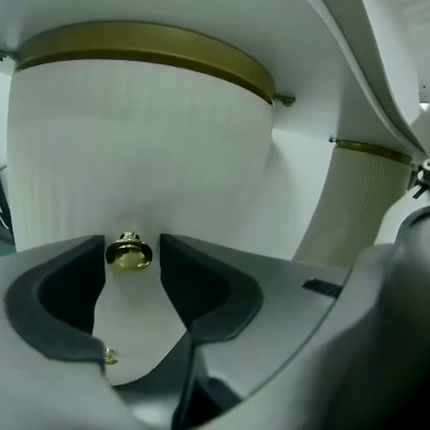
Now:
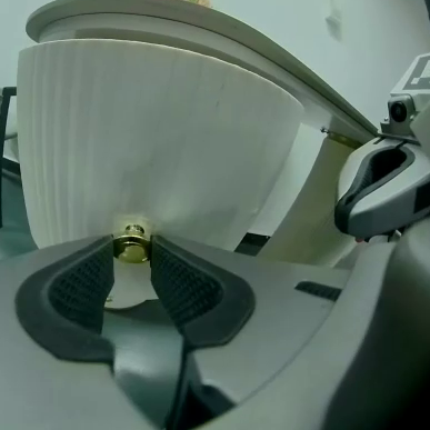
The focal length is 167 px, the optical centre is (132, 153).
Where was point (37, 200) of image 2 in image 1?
moved
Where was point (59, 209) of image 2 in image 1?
moved
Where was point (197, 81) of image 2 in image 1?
moved
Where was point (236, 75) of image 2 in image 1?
moved
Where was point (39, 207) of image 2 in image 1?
moved
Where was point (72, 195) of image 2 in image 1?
moved
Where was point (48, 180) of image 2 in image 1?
moved
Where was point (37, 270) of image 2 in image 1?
on the gripper
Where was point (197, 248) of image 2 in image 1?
on the gripper
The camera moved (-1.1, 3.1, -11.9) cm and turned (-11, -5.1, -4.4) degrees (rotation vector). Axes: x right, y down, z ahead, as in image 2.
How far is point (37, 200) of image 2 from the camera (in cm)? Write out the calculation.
In image 1: it moved, so can't triangulate
Estimated depth ~ 12.4 cm
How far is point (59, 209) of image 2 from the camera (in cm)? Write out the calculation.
In image 1: it moved, so can't triangulate
Estimated depth ~ 11.7 cm
